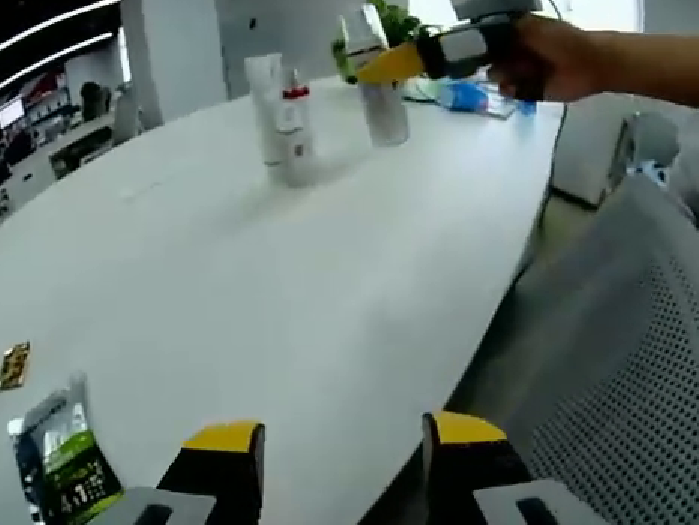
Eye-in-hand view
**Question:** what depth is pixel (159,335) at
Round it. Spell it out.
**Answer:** Twenty-four centimetres

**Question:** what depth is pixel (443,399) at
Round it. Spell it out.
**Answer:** Nineteen centimetres

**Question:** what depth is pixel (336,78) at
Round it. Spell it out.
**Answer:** One hundred thirty-seven centimetres

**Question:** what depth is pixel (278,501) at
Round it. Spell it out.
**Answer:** Fourteen centimetres

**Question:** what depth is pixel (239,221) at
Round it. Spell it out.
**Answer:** Thirty-seven centimetres

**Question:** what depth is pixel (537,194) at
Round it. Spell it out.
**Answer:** Forty-one centimetres

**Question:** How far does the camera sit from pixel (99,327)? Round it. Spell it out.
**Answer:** Twenty-four centimetres

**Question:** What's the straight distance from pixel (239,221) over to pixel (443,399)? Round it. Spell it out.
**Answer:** Thirty centimetres

